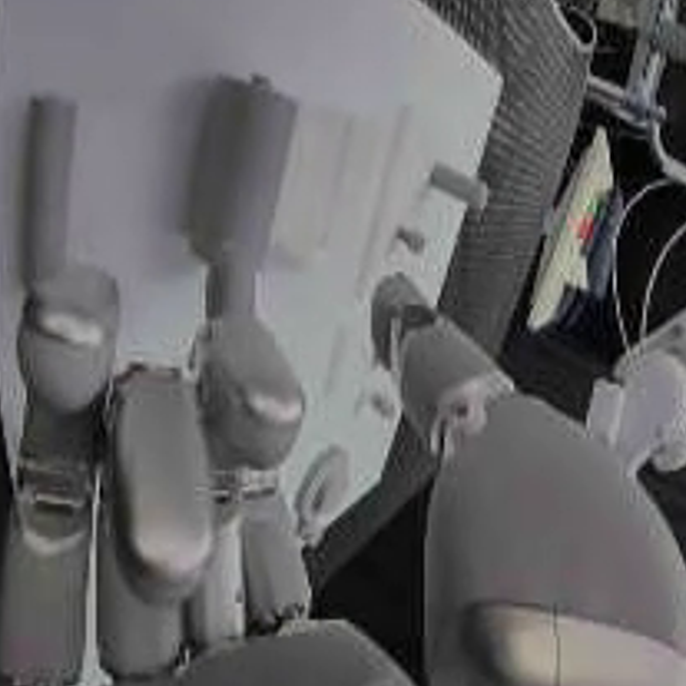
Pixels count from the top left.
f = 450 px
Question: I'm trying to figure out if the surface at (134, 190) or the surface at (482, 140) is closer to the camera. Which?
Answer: surface at (134, 190)

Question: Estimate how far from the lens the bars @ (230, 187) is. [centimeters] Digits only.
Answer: 15.8

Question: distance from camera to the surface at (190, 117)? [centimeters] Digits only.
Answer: 16.0

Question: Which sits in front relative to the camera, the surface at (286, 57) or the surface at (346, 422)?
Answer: surface at (286, 57)

